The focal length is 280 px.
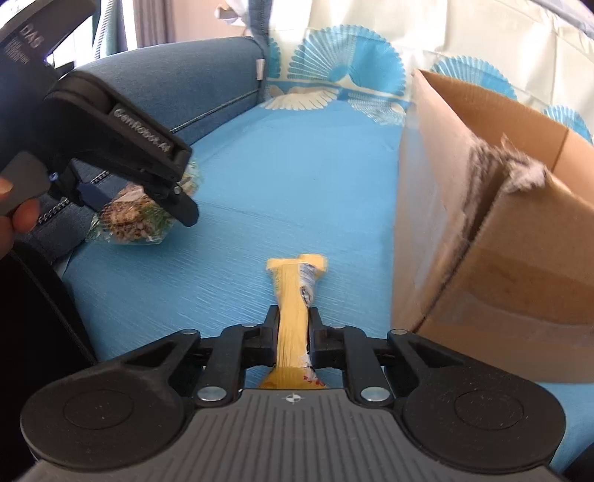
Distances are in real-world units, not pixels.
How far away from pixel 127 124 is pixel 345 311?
17.4cm

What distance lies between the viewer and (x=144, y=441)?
0.123ft

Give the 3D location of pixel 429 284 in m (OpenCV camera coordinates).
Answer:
(0.062, 0.016, 0.116)

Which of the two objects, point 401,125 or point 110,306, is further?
point 401,125

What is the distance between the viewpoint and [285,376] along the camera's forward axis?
9.6 cm

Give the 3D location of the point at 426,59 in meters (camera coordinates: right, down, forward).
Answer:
(0.293, -0.421, 0.457)

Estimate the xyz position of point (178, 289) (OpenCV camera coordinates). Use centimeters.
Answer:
(-8.6, 3.1, 19.4)

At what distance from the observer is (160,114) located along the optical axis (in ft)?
1.003

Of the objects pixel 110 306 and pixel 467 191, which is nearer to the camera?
pixel 467 191

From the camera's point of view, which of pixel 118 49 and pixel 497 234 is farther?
pixel 118 49

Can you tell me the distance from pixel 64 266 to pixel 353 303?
0.265 metres

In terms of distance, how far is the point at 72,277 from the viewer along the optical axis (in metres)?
0.193

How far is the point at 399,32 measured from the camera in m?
0.446

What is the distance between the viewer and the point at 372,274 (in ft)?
0.690

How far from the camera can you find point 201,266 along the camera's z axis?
21.2cm

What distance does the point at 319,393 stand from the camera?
58mm

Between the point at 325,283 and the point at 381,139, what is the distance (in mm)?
309

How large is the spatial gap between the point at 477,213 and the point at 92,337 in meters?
0.237

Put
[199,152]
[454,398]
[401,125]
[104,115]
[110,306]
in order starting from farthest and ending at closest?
1. [401,125]
2. [199,152]
3. [110,306]
4. [104,115]
5. [454,398]

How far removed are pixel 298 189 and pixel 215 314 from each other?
0.168 m

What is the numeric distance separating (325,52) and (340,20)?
0.308 feet

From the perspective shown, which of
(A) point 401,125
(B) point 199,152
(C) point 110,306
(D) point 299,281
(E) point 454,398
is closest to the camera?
(E) point 454,398

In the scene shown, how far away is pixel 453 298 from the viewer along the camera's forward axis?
4.25 inches
